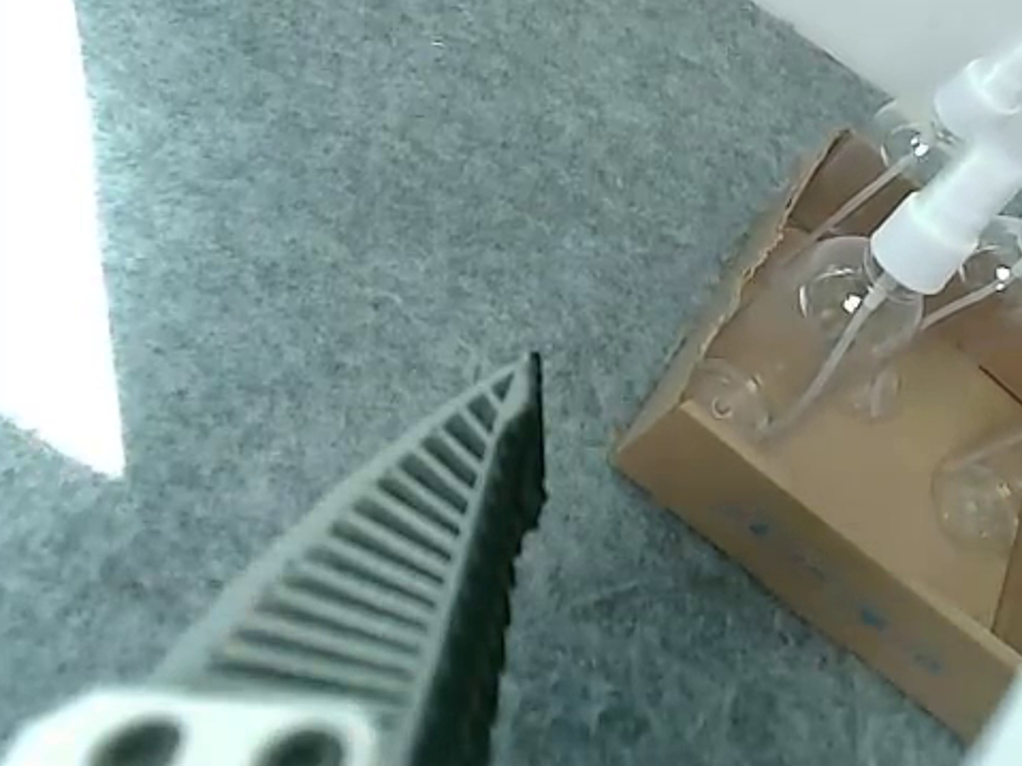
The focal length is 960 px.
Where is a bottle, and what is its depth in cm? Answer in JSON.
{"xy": [833, 314], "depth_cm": 29.2}
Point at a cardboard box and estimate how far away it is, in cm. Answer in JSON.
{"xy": [822, 513], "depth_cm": 29.2}
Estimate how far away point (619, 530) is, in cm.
32.1
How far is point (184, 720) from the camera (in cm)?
7.0
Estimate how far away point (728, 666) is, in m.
0.314
